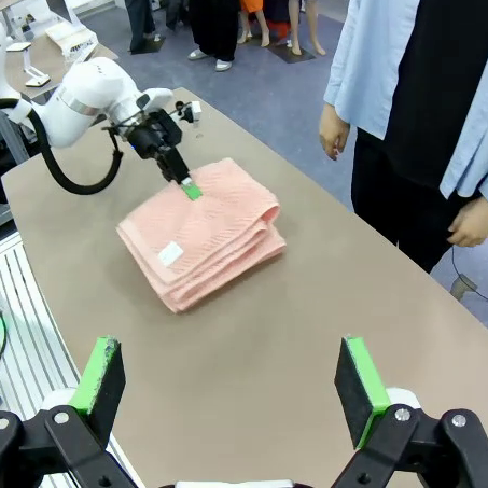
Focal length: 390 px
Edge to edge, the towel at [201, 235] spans 258 mm.
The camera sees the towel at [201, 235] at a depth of 647 mm.
